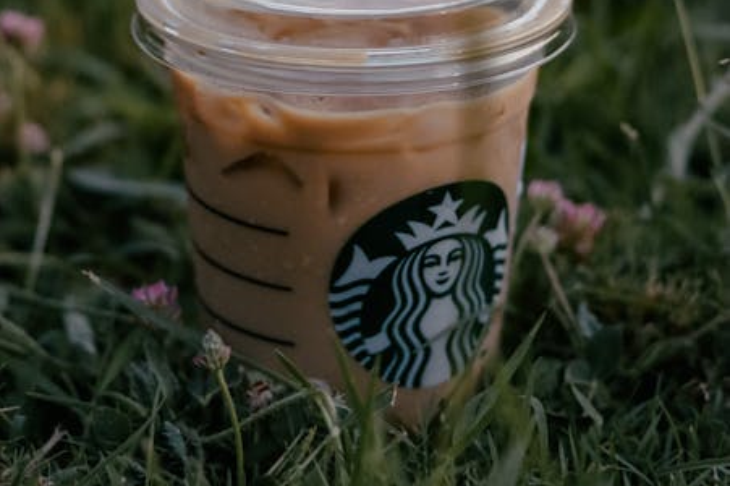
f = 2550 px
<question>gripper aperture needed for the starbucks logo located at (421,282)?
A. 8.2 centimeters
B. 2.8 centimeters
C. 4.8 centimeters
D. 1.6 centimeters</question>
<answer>C. 4.8 centimeters</answer>
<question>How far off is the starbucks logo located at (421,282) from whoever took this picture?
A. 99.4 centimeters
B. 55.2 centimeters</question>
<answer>B. 55.2 centimeters</answer>
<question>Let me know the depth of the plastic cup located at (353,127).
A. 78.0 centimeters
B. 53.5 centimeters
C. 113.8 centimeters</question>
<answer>B. 53.5 centimeters</answer>
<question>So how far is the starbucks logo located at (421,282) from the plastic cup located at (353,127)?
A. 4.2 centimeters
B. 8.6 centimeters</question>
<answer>A. 4.2 centimeters</answer>
